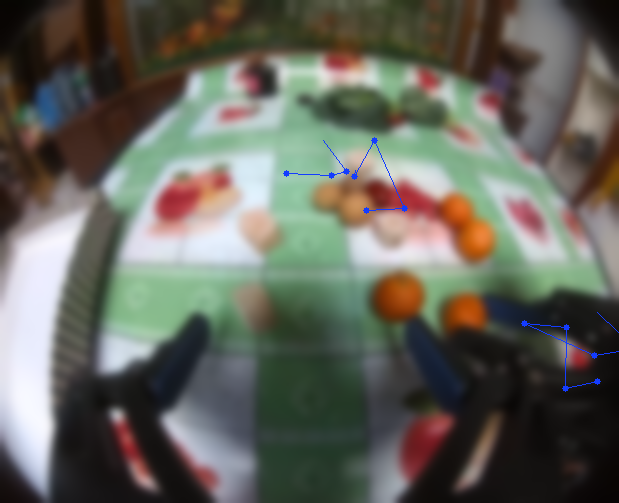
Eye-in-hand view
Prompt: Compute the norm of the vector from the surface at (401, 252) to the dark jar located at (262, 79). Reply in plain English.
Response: The real-world distance between the surface at (401, 252) and the dark jar located at (262, 79) is approximately 362 mm.

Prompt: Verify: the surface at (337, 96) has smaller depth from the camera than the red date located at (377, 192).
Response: No

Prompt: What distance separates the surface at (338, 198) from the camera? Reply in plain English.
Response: The estimated depth of the surface at (338, 198) from the camera is 175 mm.

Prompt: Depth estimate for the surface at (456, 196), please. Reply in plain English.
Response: The distance between the lens and the surface at (456, 196) is 171 mm.

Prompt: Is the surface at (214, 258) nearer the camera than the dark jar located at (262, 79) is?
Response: Yes

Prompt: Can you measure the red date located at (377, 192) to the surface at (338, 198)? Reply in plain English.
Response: The straight-line distance between the red date located at (377, 192) and the surface at (338, 198) is 35 mm.

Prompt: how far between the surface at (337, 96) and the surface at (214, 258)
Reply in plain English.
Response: The straight-line distance between the surface at (337, 96) and the surface at (214, 258) is 264 mm.

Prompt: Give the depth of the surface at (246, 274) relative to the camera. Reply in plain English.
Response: From where the picture was taken, the surface at (246, 274) is about 155 mm away.

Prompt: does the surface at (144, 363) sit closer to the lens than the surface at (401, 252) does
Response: Yes

